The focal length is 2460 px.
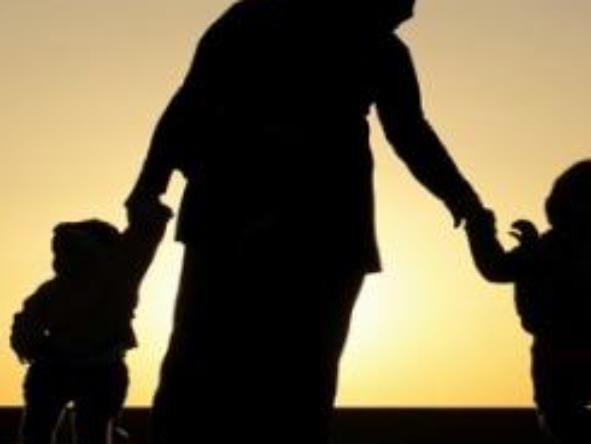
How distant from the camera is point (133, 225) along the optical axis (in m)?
10.8

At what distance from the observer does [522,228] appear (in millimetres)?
11688

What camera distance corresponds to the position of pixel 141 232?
35.4ft

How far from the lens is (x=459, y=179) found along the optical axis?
11.2 meters

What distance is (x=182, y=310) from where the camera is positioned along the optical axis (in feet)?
35.3
